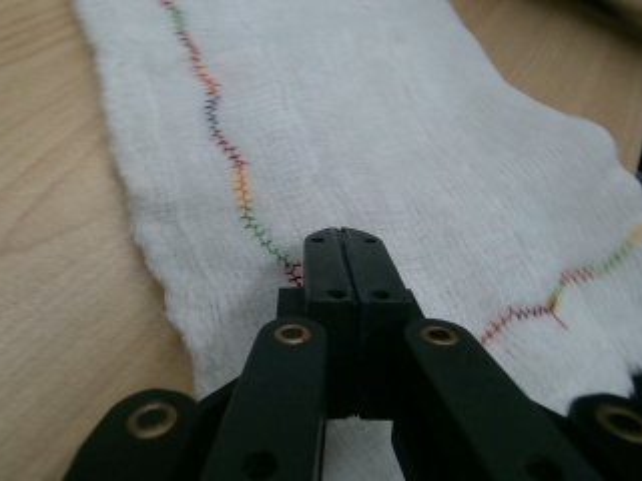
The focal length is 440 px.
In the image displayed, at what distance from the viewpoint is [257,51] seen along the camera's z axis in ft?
0.562

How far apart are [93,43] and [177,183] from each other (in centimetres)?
7.3

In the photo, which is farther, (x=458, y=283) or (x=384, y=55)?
(x=384, y=55)

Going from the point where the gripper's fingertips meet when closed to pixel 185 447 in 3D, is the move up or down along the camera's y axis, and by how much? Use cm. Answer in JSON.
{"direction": "down", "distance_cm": 1.8}

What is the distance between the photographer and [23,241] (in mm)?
113

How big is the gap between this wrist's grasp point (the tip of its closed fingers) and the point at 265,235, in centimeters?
2.3

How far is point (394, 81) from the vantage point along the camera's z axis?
19.5cm

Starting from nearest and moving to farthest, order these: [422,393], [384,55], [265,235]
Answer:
[422,393] < [265,235] < [384,55]

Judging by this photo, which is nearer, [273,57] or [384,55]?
[273,57]

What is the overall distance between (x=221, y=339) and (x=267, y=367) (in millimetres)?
39

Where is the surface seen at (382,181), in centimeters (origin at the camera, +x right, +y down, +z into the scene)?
(2.2, -2.2, 16.3)

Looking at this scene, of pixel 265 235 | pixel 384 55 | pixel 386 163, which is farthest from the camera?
pixel 384 55

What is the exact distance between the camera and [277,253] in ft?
0.396

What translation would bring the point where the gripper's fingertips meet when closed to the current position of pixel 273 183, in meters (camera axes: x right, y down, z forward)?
(-0.018, -0.026, 0.023)

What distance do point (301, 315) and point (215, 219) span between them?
46 mm

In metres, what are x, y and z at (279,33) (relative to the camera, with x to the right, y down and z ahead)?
(-0.018, -0.087, 0.182)

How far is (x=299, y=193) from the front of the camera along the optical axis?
13.9 cm

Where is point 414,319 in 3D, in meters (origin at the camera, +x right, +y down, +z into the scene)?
(0.017, 0.014, 0.079)

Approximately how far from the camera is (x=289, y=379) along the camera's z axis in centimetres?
6.1

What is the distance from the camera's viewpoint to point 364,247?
9.8cm

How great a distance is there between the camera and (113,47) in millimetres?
150

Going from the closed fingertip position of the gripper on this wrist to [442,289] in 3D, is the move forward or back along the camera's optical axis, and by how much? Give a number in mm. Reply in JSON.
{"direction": "forward", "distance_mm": 30}

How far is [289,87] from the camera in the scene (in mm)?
169

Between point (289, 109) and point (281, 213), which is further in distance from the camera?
point (289, 109)

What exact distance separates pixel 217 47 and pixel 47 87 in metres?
0.063

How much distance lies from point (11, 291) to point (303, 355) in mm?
87
